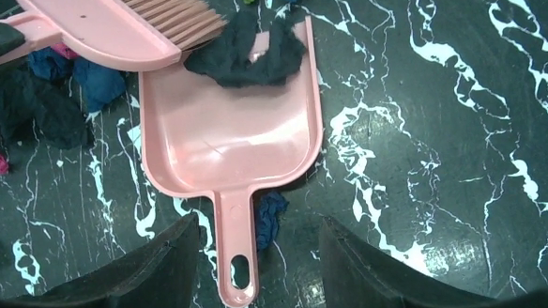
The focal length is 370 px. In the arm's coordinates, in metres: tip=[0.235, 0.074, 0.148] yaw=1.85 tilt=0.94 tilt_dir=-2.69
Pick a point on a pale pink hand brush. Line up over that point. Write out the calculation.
Pale pink hand brush: pixel (105, 2)
Going straight down, the gripper lands at: (301, 210)
Offset right in the picture ≈ -0.120 m
Offset up in the picture ≈ 0.140 m
Picture right, in the arm's axes = (cos(yaw), sin(yaw)) = (cos(1.85), sin(1.85)) = (-0.276, 0.961)
Picture up, in the arm's axes = (-sin(yaw), cos(yaw)) = (-0.961, -0.276)
Move = offset right * picture right + offset up * picture up = -0.120 * (-0.276, 0.961) + 0.140 * (-0.961, -0.276) = (-0.101, -0.154) m
New position = tip + move = (0.235, 0.074) + (-0.101, -0.154) = (0.134, -0.080) m
Distance to move = sqrt((-0.101)^2 + (-0.154)^2) = 0.184 m
Lined up before the move (within 0.02 m)? 0.184 >= 0.02, so no
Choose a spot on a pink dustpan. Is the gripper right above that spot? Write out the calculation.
Pink dustpan: pixel (220, 144)
Going straight down, the gripper lands at: (301, 210)
Offset right in the picture ≈ -0.065 m
Offset up in the picture ≈ 0.052 m
Picture right, in the arm's axes = (cos(yaw), sin(yaw)) = (cos(1.85), sin(1.85)) = (-0.276, 0.961)
Picture up, in the arm's axes = (-sin(yaw), cos(yaw)) = (-0.961, -0.276)
Move = offset right * picture right + offset up * picture up = -0.065 * (-0.276, 0.961) + 0.052 * (-0.961, -0.276) = (-0.032, -0.077) m
New position = tip + move = (0.235, 0.074) + (-0.032, -0.077) = (0.203, -0.003) m
Distance to move = sqrt((-0.032)^2 + (-0.077)^2) = 0.083 m
Lined up (within 0.02 m)? 0.083 >= 0.02, so no
